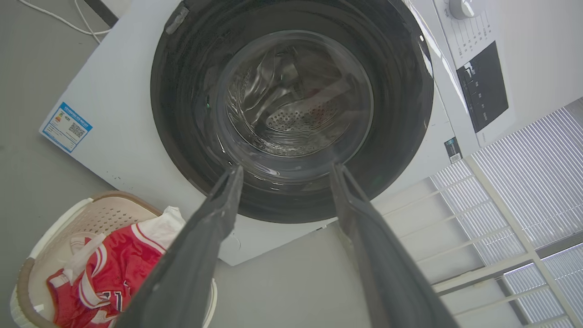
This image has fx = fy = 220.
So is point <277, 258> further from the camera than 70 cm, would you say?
Yes

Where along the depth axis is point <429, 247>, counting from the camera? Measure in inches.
69.0 in

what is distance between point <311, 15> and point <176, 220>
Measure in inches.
19.0 in

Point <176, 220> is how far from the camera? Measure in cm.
49.2 cm

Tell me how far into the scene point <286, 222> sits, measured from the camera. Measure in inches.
21.0 in

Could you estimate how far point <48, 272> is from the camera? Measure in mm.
369 mm

